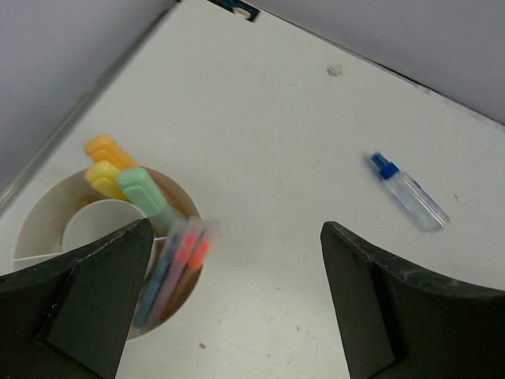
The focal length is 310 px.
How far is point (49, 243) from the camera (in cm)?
25.5
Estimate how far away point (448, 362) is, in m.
0.060
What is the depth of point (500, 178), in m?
0.484
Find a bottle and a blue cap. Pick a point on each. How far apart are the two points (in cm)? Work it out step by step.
Bottle: at (420, 205), depth ≈ 40.7 cm
Blue cap: at (388, 169), depth ≈ 41.9 cm
Difference in the image plane ≈ 6.1 cm
Depth difference = 41.9 - 40.7 = 1.2 cm
Total distance = sqrt(difference in the image plane^2 + depth difference^2) = sqrt(6.1^2 + 1.2^2) = 6.2 cm
